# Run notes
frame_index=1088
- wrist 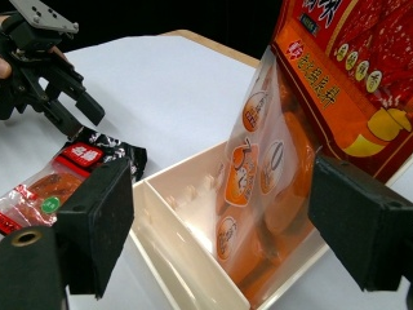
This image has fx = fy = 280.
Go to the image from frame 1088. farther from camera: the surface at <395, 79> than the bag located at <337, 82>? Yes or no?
no

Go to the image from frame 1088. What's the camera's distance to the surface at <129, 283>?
roughly 23.2 cm

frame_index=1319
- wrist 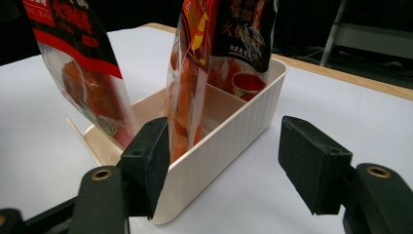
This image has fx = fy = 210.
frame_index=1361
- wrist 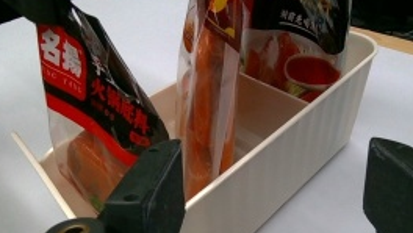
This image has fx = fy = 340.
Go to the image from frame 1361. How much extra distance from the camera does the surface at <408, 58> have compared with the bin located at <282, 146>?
roughly 20.1 cm

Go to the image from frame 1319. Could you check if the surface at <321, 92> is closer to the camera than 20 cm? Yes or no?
no

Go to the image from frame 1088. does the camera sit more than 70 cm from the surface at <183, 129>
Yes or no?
no

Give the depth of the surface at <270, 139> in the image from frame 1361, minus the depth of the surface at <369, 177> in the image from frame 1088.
9.6 cm

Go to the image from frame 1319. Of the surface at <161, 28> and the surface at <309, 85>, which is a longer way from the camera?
the surface at <161, 28>

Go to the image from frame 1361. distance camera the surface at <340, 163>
roughly 27.5 cm

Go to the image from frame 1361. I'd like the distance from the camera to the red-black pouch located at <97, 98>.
roughly 18.2 cm

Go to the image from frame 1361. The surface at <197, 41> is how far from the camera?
roughly 15.2 cm

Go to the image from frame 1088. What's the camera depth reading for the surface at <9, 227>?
roughly 25.2 cm

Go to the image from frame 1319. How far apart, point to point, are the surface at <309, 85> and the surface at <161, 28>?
roughly 51.2 cm

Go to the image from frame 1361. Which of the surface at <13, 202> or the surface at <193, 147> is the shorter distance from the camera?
the surface at <193, 147>

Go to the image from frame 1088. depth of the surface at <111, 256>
roughly 7.6 cm

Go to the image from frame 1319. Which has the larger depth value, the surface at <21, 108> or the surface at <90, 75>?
the surface at <21, 108>

